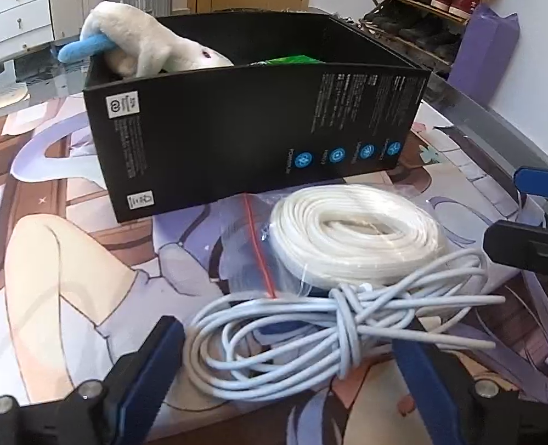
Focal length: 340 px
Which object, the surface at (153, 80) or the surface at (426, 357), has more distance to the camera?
The surface at (153, 80).

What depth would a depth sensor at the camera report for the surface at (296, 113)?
155 millimeters.

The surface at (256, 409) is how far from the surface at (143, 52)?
159 millimeters.

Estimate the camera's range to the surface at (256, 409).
108 millimeters.

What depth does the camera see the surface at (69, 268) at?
139 millimeters.

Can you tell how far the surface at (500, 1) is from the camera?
1023 millimeters.

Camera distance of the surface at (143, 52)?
134 millimeters.

